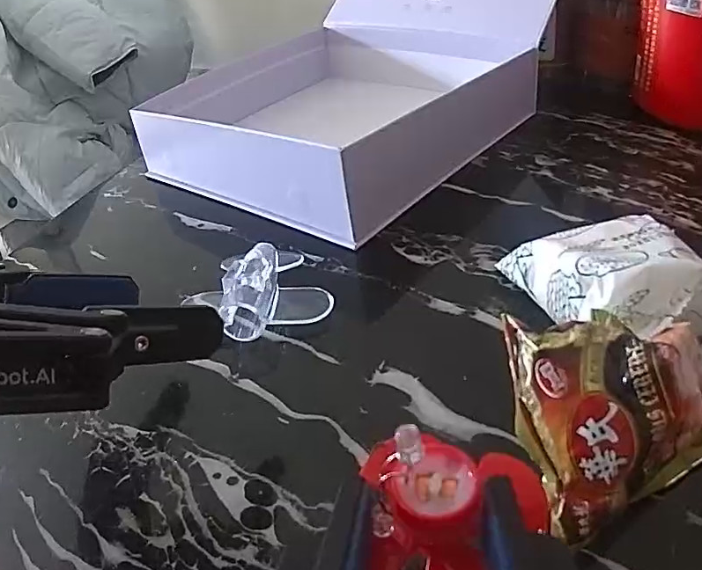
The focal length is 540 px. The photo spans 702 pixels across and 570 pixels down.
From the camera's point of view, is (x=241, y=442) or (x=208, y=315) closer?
(x=208, y=315)

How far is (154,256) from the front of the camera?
0.325m

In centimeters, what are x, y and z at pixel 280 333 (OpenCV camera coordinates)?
(-3.3, 2.2, 25.2)

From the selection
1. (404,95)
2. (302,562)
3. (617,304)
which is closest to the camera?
(302,562)

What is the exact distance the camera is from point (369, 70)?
1.597 feet

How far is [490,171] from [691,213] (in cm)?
13.4

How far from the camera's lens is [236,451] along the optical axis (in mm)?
204

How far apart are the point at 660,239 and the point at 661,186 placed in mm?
152

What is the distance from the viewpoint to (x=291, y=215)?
1.032ft

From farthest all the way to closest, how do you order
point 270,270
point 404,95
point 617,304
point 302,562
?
point 404,95
point 270,270
point 617,304
point 302,562

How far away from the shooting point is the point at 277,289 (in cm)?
27.8

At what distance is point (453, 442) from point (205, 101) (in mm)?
364

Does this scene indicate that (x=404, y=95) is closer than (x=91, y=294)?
No

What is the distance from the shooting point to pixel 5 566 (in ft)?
0.566

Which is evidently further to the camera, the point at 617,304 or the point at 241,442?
the point at 241,442

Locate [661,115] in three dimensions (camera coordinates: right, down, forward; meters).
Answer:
(0.251, -0.150, 0.382)

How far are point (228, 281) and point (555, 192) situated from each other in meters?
0.201

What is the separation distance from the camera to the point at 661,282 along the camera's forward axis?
0.561 feet

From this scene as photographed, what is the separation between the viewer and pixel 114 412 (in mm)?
230

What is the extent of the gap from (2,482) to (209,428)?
0.114 metres

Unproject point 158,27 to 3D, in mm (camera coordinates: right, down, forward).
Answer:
(-366, -480, 880)

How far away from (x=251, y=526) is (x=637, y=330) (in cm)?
15.6

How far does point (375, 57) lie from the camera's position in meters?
0.474
